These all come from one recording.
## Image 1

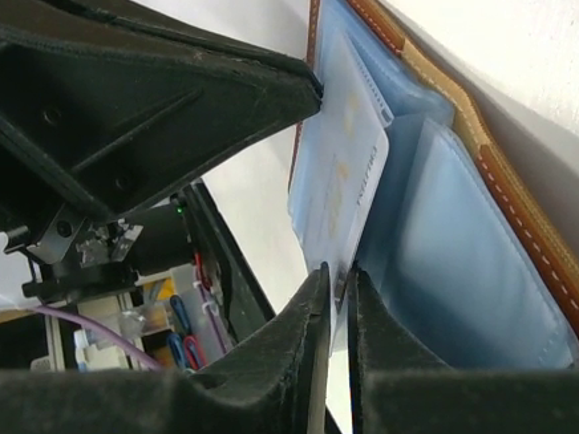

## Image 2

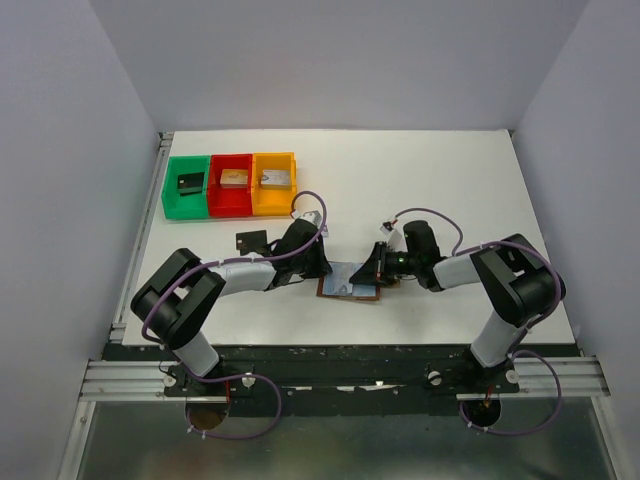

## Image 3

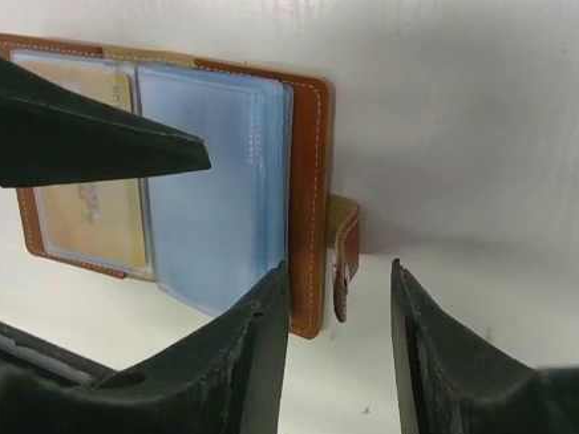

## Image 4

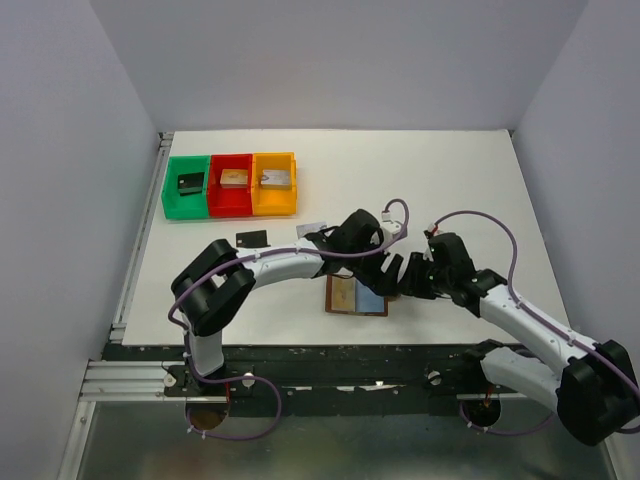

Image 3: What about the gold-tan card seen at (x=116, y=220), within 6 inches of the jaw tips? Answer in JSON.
{"estimate": true}
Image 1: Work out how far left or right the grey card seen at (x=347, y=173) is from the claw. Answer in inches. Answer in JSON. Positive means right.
{"right_in": 0.1}
